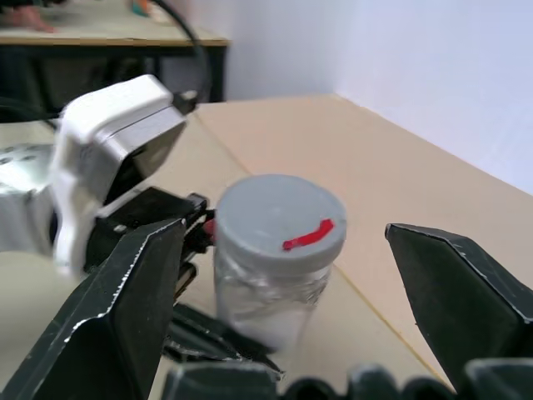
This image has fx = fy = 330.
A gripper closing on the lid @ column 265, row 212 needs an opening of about 5 centimetres.
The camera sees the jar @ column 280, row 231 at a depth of 12 centimetres.
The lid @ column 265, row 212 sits 12 centimetres from the camera.
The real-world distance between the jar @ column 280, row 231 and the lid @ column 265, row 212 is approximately 1 centimetre.
